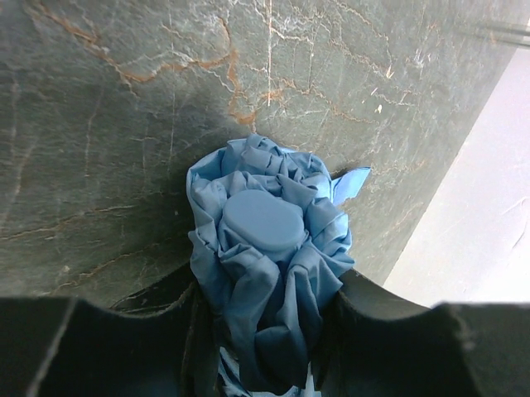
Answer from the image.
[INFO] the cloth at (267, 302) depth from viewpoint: 7.8 centimetres
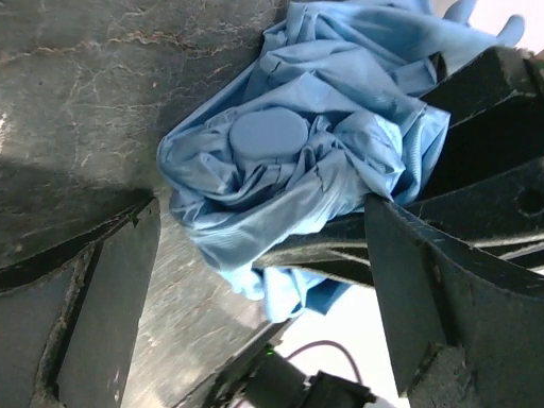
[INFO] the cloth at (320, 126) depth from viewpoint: 12.8 centimetres
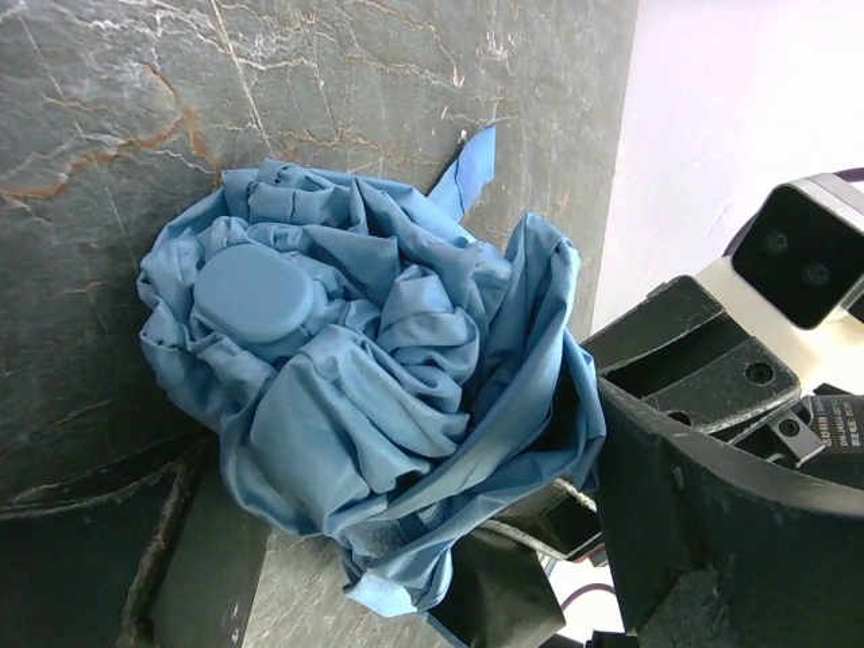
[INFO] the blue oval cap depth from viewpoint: 8.7 centimetres
